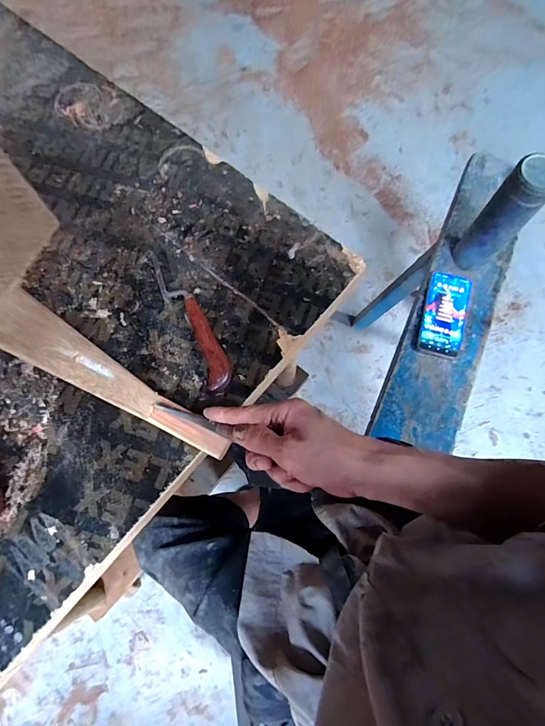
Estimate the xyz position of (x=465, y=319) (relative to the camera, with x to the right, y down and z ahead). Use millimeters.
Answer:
(350, -77, 690)

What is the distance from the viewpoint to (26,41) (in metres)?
0.593

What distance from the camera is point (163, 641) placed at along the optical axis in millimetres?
941

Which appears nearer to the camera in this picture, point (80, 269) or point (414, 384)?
point (80, 269)

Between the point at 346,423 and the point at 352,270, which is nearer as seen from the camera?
the point at 352,270

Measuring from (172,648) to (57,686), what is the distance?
289 millimetres

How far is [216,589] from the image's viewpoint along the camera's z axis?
51.0 cm

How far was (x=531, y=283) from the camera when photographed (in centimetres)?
122.5

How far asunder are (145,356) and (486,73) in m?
1.762

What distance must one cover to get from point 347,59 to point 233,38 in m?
0.443

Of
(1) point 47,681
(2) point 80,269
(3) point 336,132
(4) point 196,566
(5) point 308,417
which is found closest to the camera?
(5) point 308,417

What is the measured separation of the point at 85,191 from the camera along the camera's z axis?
52.0 cm

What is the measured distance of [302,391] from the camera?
115.1cm

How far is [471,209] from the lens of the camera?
0.775 metres

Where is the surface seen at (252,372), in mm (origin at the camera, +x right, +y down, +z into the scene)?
(-22, 12, 447)

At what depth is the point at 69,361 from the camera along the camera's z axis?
0.240 meters

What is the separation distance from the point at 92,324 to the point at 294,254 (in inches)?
10.36

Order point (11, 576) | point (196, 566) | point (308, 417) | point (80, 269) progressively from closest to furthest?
point (308, 417) → point (11, 576) → point (80, 269) → point (196, 566)

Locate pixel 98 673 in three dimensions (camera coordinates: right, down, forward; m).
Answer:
(-0.436, 0.780, 0.917)

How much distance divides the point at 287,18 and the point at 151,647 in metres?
2.218

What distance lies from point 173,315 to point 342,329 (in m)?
0.819

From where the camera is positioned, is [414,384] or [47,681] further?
[47,681]

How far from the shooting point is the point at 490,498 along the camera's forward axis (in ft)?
1.006
